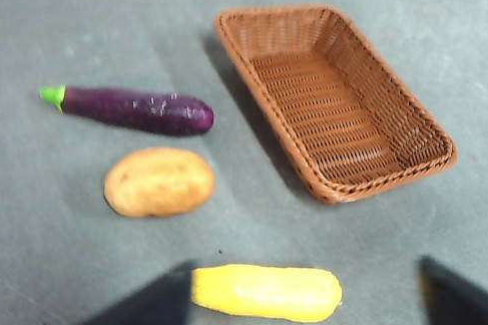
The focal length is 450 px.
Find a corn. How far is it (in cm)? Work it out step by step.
Location: (268, 292)
Opposite edges: (265, 317), (268, 266)
Size in pixels = sqrt((268 - 265)^2 + (317 - 266)^2) = 51 px
Real size: about 4.1 cm
Depth = focal length * real size / size in pixels = 450 * 4.1 / 51 = 36.2 cm
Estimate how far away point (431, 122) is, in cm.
52.9
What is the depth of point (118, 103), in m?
0.456
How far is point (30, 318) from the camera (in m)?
0.343
